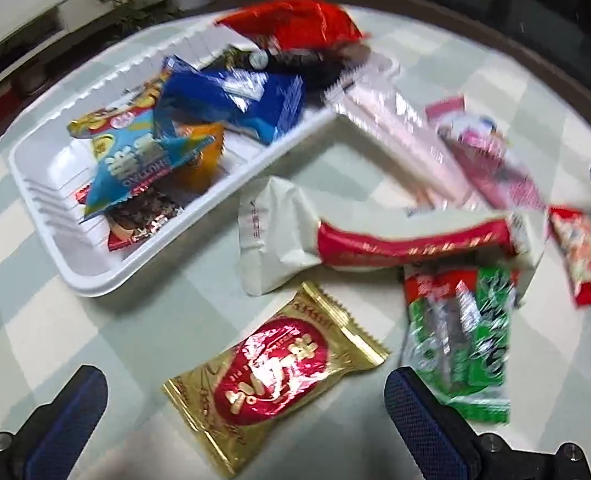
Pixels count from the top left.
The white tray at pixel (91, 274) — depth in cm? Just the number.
14.0
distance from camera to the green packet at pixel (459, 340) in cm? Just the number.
13.4
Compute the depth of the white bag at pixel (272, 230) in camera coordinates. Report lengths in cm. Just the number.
14.7
